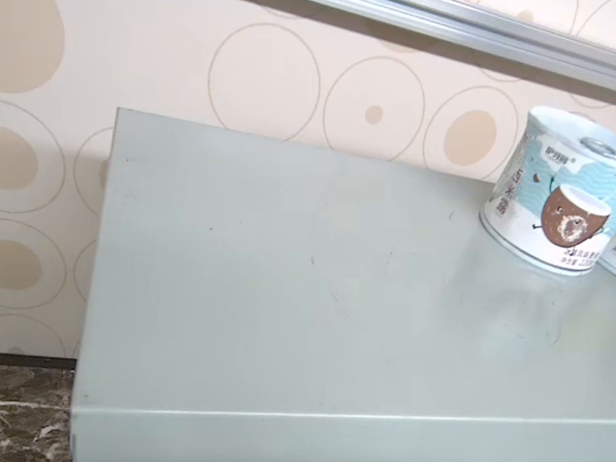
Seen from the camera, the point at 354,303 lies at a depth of 221 millimetres.
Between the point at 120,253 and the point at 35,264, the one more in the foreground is the point at 120,253.
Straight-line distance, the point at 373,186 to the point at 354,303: 118 millimetres.
